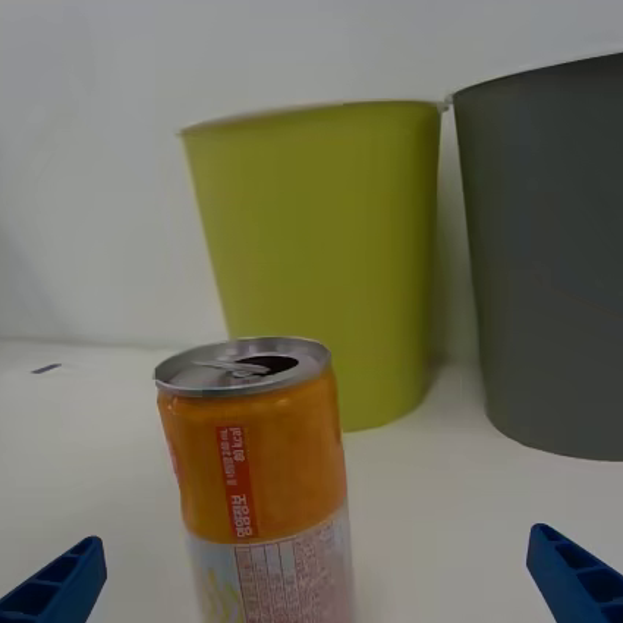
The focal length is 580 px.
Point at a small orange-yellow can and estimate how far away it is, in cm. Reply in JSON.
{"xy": [267, 546], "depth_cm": 15.9}
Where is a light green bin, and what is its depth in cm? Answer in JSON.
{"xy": [321, 257], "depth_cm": 39.1}
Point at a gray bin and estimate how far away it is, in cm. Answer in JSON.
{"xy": [572, 252], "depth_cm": 32.1}
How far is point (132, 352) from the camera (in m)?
0.75
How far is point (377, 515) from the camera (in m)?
0.33
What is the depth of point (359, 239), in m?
0.39
